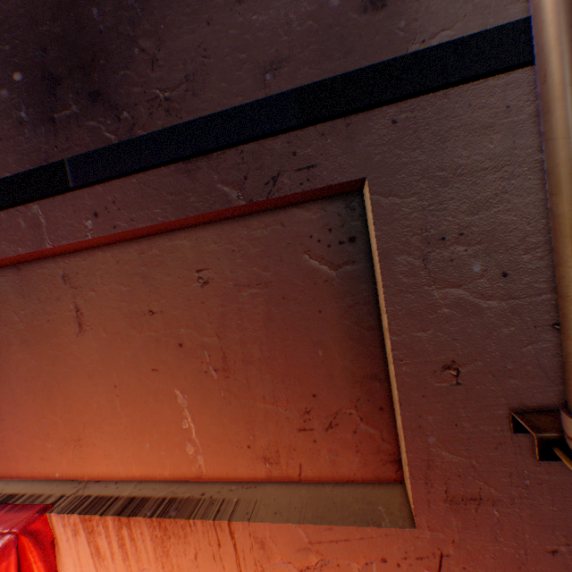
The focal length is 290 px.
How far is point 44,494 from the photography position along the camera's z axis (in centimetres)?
202

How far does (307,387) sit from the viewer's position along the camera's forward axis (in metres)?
1.68

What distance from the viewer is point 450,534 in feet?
4.33

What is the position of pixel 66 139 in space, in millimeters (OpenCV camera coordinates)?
(-1158, -771, 1509)

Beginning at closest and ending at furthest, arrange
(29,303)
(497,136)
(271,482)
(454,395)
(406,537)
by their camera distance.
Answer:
(497,136)
(454,395)
(406,537)
(271,482)
(29,303)

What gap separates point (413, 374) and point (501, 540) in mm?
834

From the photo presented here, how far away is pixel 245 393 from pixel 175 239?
104 centimetres

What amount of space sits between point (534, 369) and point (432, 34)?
140 centimetres

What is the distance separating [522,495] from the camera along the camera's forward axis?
4.05 ft

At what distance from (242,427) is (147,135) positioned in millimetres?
1729

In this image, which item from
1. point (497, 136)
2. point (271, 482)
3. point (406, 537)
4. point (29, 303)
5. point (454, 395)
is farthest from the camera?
point (29, 303)

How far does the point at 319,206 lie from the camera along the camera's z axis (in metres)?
1.55

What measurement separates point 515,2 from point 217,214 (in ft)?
4.68

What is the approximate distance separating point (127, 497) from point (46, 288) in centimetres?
151

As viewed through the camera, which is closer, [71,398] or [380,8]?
[380,8]

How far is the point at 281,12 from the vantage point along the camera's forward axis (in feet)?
4.00

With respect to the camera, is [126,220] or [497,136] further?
[126,220]

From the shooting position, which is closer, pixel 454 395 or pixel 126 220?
pixel 454 395

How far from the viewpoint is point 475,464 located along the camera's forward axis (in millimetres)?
1260

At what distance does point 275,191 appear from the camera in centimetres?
131

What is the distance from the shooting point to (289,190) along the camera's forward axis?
130 centimetres

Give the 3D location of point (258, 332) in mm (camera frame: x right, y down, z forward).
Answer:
(-163, 275, 1706)

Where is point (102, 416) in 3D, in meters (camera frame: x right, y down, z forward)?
(-1.30, 0.92, 2.02)
